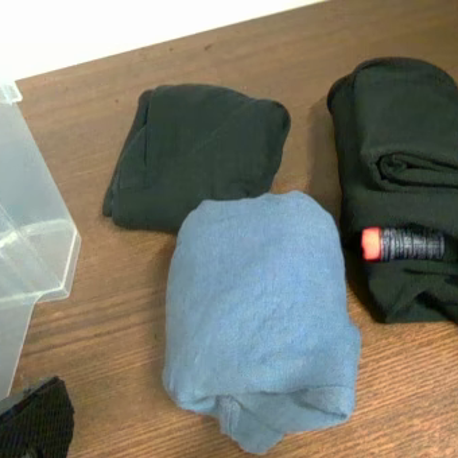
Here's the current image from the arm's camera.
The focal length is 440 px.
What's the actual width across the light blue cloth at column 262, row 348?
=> 8.6 centimetres
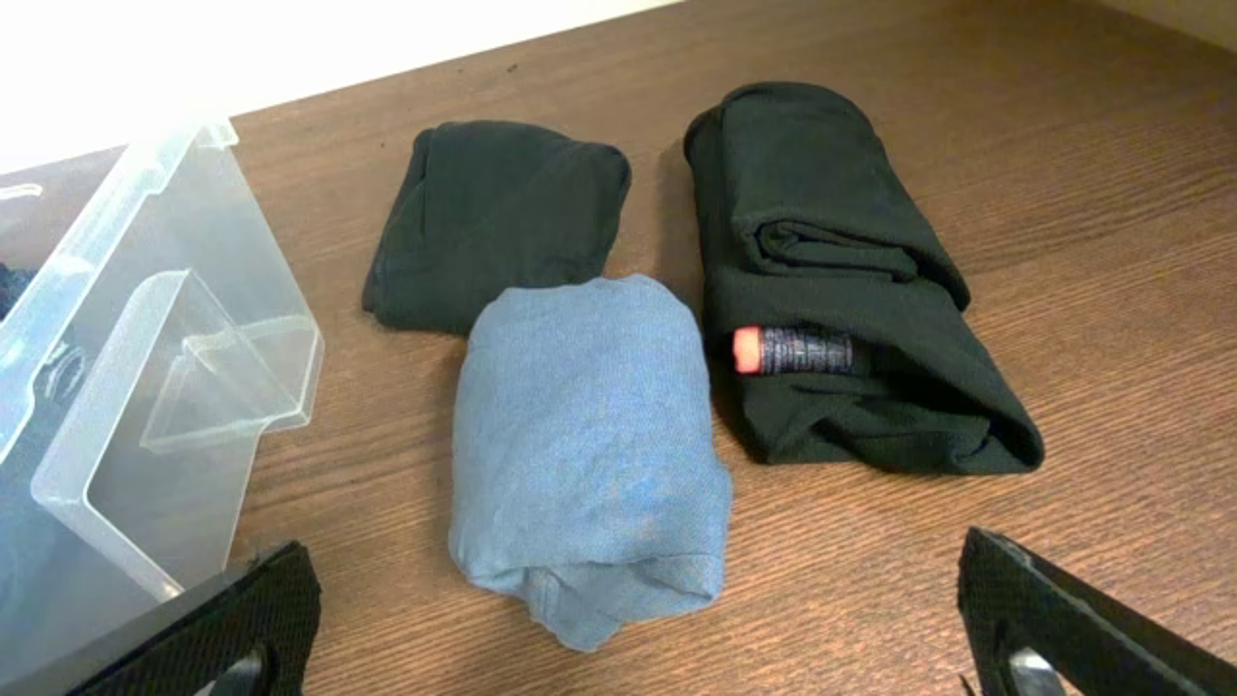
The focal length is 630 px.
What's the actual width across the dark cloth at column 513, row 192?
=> 10.9 centimetres
